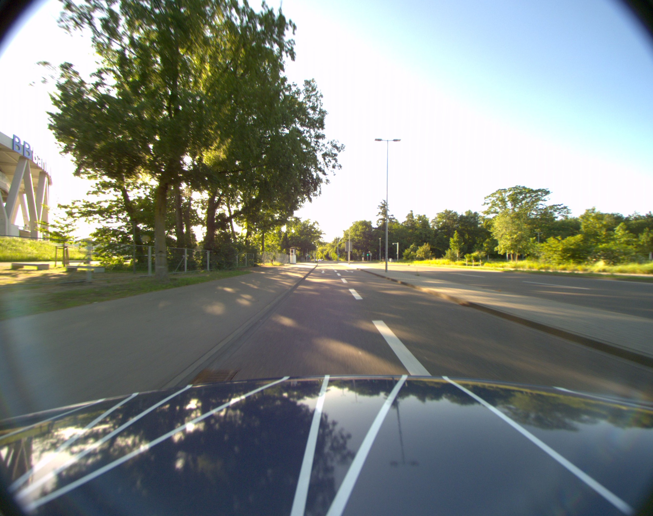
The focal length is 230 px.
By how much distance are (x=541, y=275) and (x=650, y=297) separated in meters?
7.93

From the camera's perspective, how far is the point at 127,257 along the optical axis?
21338 millimetres

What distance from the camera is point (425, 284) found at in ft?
38.6

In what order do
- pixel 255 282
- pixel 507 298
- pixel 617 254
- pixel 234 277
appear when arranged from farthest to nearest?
pixel 617 254 > pixel 234 277 > pixel 255 282 > pixel 507 298

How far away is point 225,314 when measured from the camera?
659 cm

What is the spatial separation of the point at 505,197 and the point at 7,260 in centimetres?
10696

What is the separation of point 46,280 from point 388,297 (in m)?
18.3

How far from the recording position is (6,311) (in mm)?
5758

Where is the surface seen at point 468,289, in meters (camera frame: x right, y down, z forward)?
(6.14, 1.24, 10.01)

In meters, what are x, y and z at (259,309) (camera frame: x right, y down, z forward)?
(-2.22, 1.57, 7.43)

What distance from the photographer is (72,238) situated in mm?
20982

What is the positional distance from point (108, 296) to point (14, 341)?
4.36 meters

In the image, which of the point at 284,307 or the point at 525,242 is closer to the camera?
the point at 284,307

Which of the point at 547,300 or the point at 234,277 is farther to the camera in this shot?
the point at 234,277

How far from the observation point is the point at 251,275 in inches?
763

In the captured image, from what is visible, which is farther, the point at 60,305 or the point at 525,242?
the point at 525,242

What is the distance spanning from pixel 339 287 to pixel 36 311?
417 inches

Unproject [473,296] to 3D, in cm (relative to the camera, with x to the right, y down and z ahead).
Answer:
(517, 127, 814)

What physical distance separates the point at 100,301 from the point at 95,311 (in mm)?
1301

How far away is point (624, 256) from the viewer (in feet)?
60.4

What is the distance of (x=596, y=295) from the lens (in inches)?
322

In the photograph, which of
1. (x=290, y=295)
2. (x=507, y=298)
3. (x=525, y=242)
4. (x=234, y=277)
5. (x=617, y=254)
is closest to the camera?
(x=507, y=298)

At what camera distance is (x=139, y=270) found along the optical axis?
2022 cm
